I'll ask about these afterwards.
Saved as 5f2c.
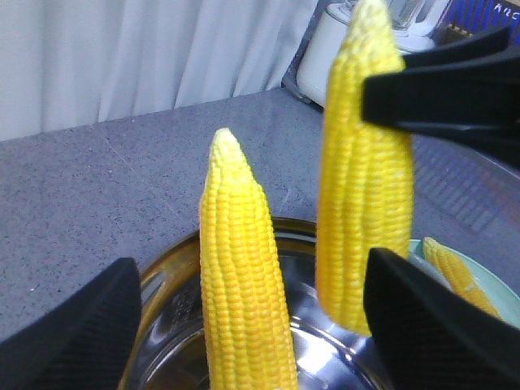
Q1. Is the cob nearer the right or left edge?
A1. Right

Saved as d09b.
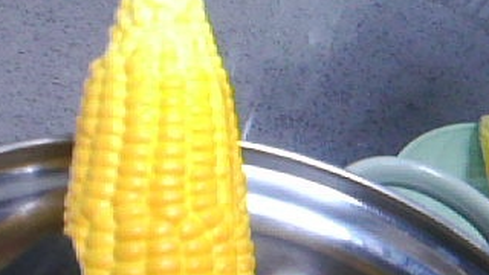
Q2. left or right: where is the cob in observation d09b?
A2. Left

